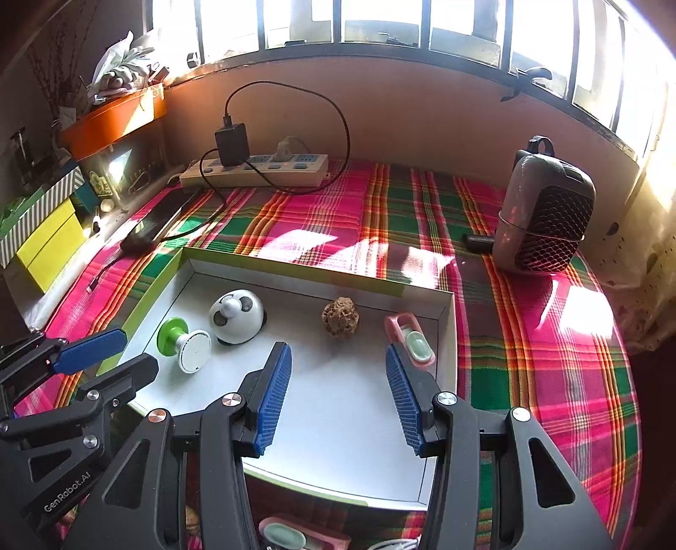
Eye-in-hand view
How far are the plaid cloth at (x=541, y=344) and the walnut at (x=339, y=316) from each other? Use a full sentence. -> As the crow flies, the plaid cloth at (x=541, y=344) to the walnut at (x=339, y=316) is 0.190 m.
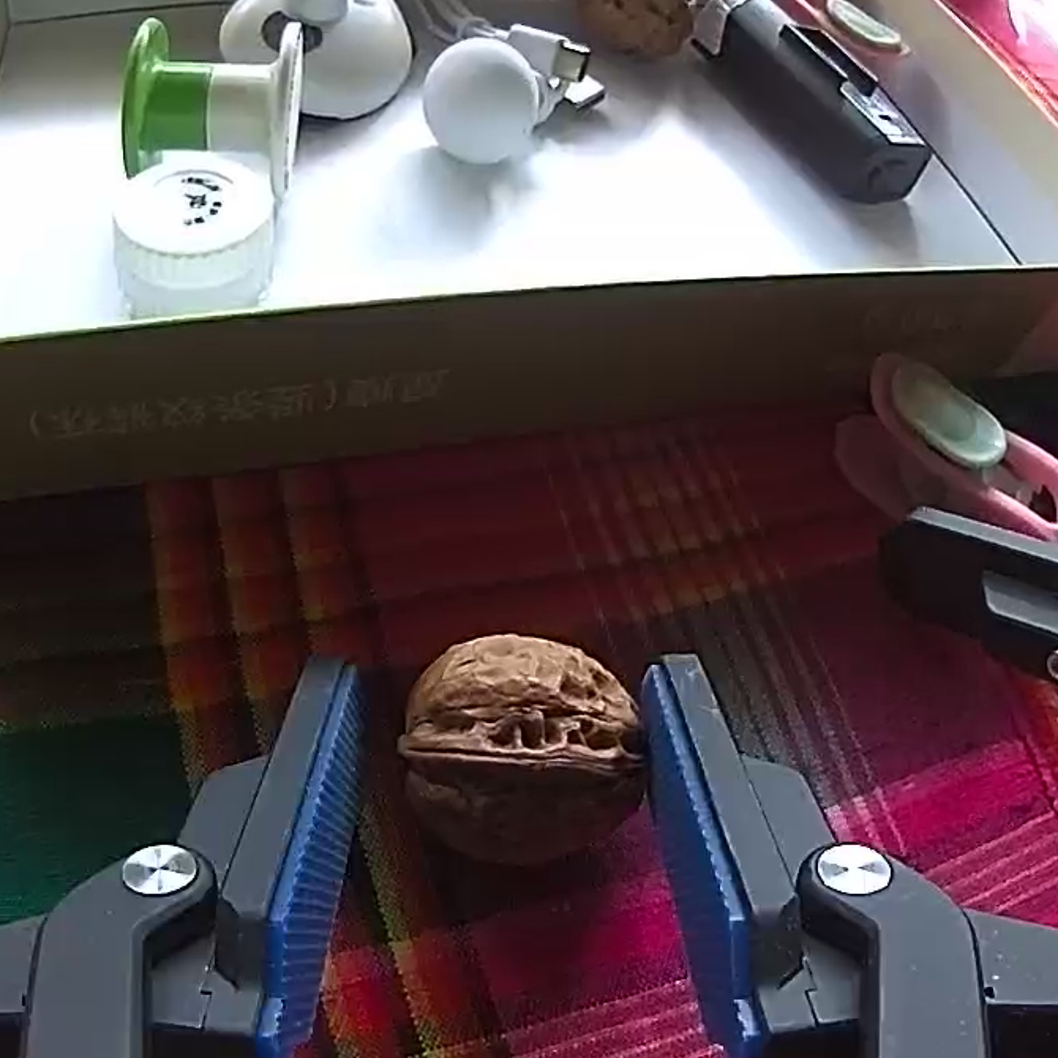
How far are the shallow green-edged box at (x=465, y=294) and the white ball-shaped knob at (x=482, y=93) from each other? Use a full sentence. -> As the crow flies, the shallow green-edged box at (x=465, y=294) to the white ball-shaped knob at (x=482, y=93) is 0.077 m.
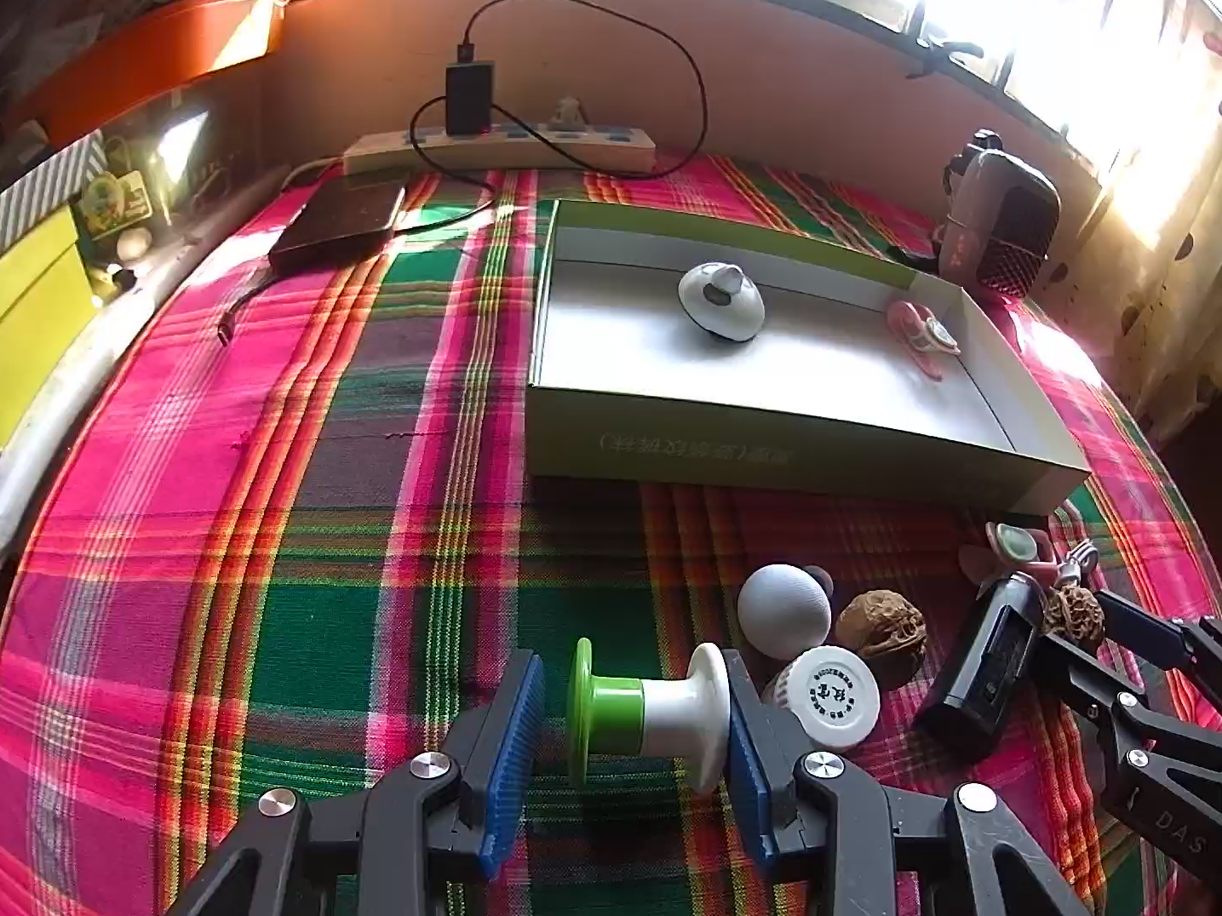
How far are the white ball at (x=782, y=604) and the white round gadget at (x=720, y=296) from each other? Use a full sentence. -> As the crow flies, the white ball at (x=782, y=604) to the white round gadget at (x=720, y=296) is 0.143 m.
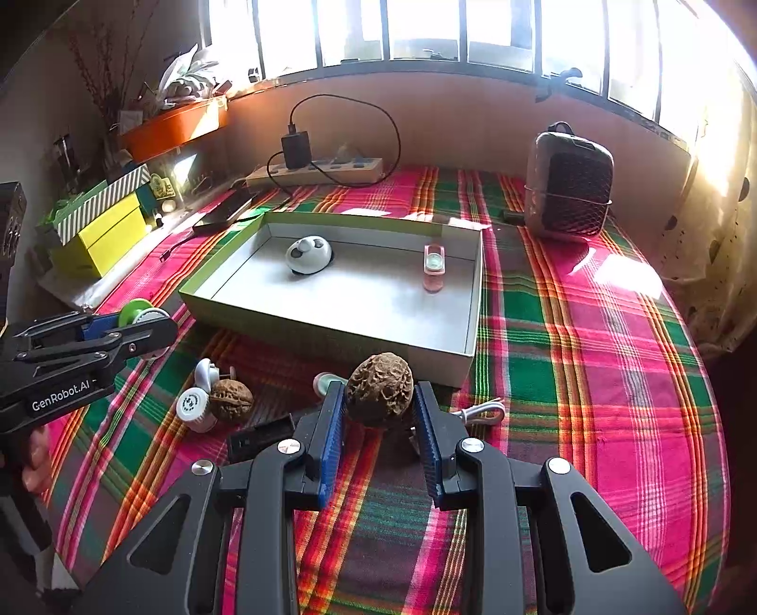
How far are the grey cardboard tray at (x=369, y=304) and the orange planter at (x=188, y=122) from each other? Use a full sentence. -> As the crow flies, the grey cardboard tray at (x=369, y=304) to the orange planter at (x=188, y=122) is 0.526 m.
